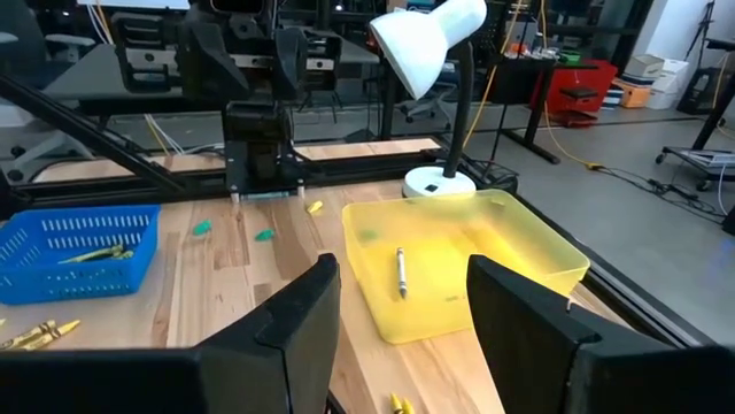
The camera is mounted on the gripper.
Given point x=563, y=150 and point x=664, y=199, return the one closer to the camera.
Answer:
point x=664, y=199
How far from point x=354, y=122 is point x=18, y=138? A rough figure will do. Don't use digits.
Answer:
eight feet
What's the depth of point x=662, y=298 in this frame? A rough figure will do. Don't use digits.
Answer:
six feet
